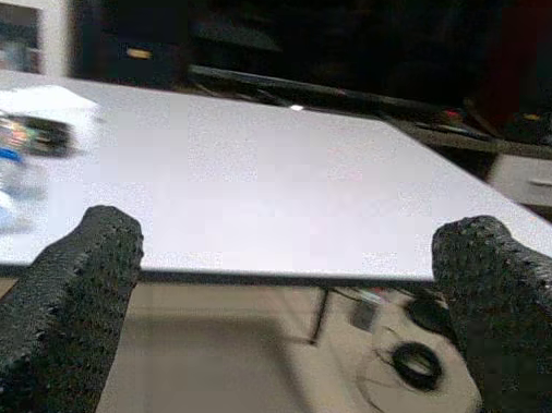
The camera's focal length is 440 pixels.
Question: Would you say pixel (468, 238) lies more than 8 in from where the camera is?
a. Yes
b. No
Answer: b. No

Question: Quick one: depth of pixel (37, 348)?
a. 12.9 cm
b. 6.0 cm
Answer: b. 6.0 cm

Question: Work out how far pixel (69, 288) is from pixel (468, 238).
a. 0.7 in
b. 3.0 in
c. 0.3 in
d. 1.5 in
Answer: b. 3.0 in

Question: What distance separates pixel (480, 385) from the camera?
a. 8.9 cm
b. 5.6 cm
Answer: a. 8.9 cm

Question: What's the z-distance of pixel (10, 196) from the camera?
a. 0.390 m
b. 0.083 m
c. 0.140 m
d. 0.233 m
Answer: a. 0.390 m

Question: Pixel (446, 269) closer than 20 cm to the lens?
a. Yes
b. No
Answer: a. Yes

